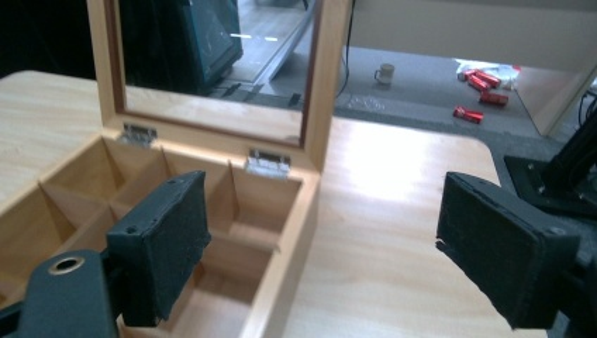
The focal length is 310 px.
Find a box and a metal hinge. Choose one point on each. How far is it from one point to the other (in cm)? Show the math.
Box: pixel (152, 145), depth ≈ 28.9 cm
Metal hinge: pixel (268, 165), depth ≈ 27.0 cm
Gap across the image ≈ 11.3 cm
Depth gap = 28.9 − 27.0 = 1.9 cm
Straight-line distance = √(gap across the image² + depth gap²) = √(11.3² + 1.9²) = 11.5 cm
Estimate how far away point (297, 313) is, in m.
0.247
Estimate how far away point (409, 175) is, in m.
0.362
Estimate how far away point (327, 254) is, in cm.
28.6
